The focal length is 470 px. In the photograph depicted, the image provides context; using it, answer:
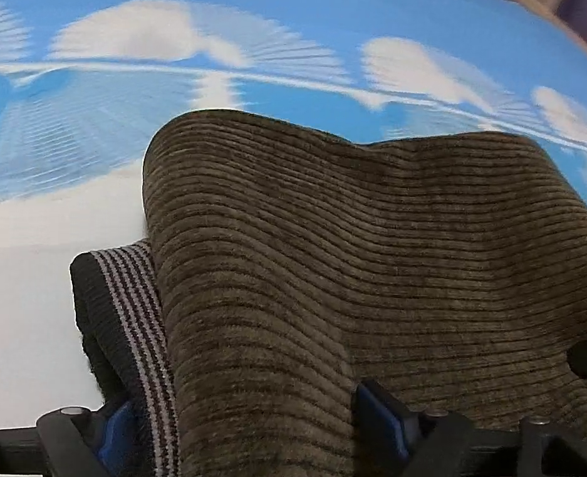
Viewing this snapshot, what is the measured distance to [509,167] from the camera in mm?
244

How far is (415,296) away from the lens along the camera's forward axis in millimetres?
194

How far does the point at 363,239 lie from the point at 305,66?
28.3cm

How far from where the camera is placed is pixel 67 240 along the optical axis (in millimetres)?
229

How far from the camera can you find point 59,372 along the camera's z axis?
0.601 ft

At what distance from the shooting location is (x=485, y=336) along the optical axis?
19.8 centimetres

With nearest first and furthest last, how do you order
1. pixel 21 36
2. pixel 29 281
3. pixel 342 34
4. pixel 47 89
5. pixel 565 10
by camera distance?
pixel 29 281, pixel 47 89, pixel 21 36, pixel 342 34, pixel 565 10

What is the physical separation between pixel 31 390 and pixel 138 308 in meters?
0.080

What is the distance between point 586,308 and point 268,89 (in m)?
0.291

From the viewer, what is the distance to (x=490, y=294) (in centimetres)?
21.1

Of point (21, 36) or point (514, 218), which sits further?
point (21, 36)

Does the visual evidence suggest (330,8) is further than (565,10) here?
No

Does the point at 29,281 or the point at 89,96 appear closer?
the point at 29,281

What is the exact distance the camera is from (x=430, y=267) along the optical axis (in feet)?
0.679

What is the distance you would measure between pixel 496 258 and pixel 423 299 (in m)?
0.057

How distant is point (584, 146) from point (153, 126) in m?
0.572

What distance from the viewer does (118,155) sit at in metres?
0.281

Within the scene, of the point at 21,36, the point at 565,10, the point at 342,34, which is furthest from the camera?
the point at 565,10

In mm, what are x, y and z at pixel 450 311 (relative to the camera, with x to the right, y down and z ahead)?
(70, 31, 198)

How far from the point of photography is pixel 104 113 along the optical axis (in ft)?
0.996

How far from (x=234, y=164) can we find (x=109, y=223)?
0.096 m

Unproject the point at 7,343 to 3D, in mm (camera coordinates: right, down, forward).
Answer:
(-131, 46, 182)

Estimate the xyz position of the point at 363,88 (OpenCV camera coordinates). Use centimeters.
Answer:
(6.7, -14.3, 43.0)
